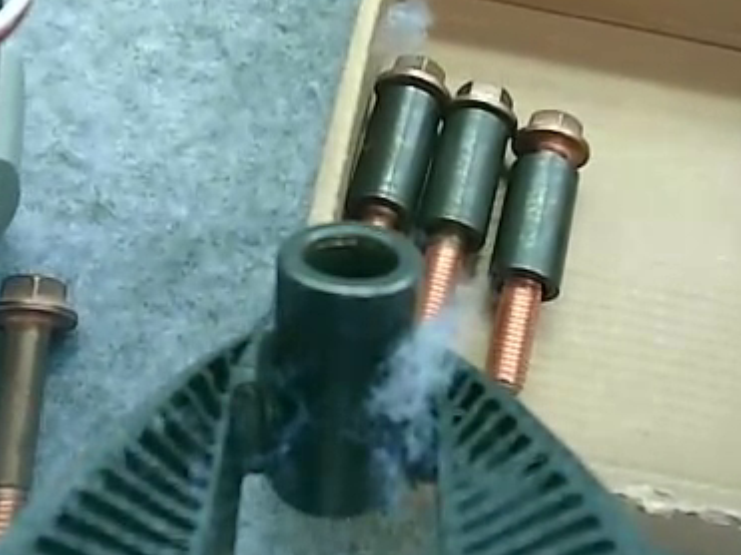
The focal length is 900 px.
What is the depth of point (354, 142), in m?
0.21
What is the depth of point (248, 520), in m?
0.20
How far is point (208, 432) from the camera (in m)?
0.10
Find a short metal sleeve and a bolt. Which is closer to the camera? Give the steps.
Short metal sleeve: pixel (536, 220), depth ≈ 22.1 cm
Bolt: pixel (34, 310), depth ≈ 19.8 cm
Compare the depths: 19.8 < 22.1
Closer to the camera: bolt
